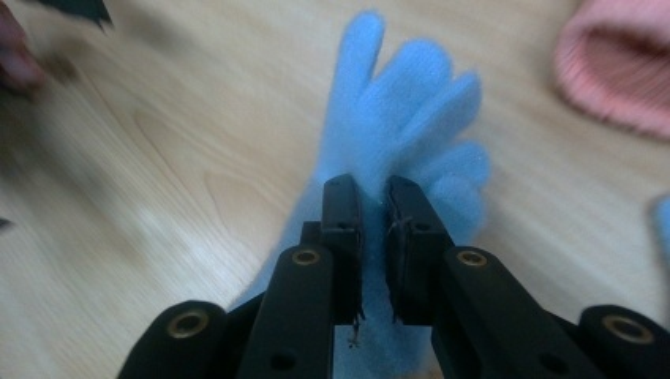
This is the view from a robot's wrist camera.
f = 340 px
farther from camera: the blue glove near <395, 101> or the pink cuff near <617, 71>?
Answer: pink cuff
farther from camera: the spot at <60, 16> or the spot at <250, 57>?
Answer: spot at <60, 16>
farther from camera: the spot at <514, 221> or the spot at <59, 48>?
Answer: spot at <59, 48>
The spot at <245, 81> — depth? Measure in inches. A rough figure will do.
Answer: 7
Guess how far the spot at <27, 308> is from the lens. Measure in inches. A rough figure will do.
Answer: 6
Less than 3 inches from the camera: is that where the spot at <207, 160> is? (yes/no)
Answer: No
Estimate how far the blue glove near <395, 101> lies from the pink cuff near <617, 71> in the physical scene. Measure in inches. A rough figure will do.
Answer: 4
